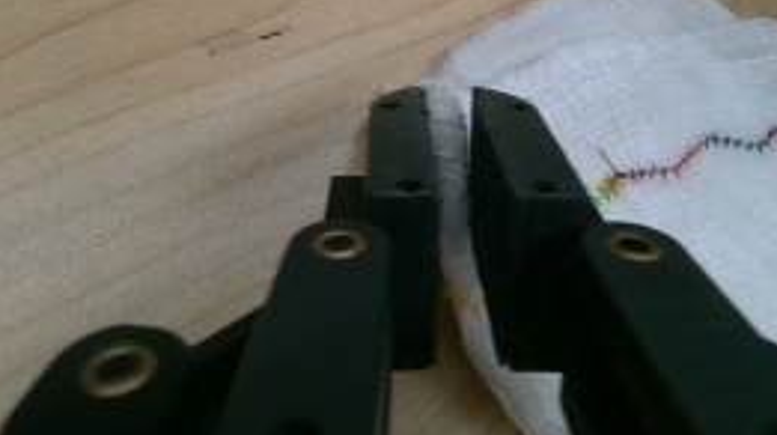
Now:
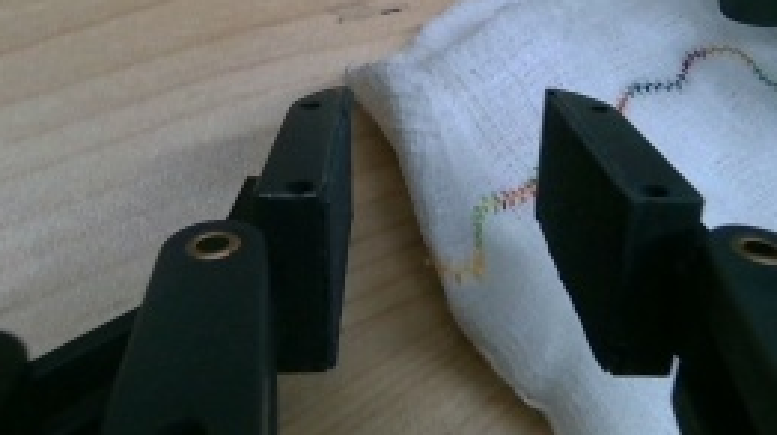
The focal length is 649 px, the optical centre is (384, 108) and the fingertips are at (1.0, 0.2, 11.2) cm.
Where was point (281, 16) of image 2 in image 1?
[142, 56]
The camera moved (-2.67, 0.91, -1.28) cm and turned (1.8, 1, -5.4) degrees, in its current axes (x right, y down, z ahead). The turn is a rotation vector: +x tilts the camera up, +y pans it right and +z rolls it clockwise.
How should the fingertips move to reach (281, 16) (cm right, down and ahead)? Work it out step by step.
In image 1: (142, 56)
Lens distortion: small
With the camera's turn undone = (142, 56) rotated by (-1.8, -1, 5.4) degrees = (135, 53)
Disparity in x = 135 − 281 = -146 px
Pixels from centre = 135 − 384 = -249 px
Depth = (focal length × move right − pixels from centre × move ahead) ÷ disparity = (649 × (-2.67) − (-249) × (-1.28)) ÷ (-146) = (-1732.83 − 318.72) ÷ (-146) = -2051.55 ÷ (-146) = 14.1 cm
Right of the camera = (x − centre x) × depth ÷ focal length = (281 − 384) × 14.1 ÷ 649 = -2.2 cm
Down from the camera = (y − centre y) × depth ÷ focal length = (16 − 108) × 14.1 ÷ 649 = -2.0 cm
From the fingertips = (right, down, depth) − fingertips = (-2.2, -2.0, 14.1) − (1.0, 0.2, 11.2) = (-3.2, -2.2, 2.9) cm
Between the fingers? no
